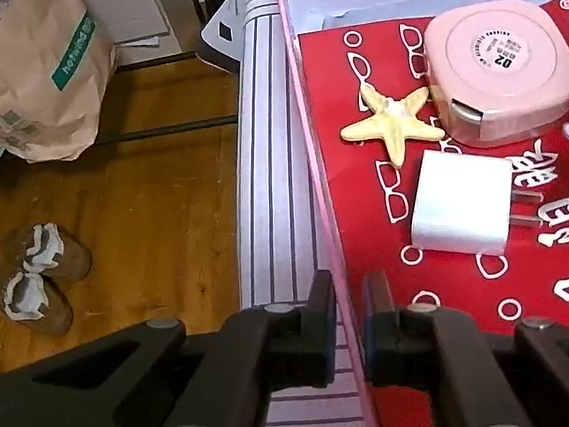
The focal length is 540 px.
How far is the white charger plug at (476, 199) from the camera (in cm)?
23.7
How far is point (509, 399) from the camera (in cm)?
6.6
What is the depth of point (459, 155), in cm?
23.5
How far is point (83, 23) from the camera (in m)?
0.940
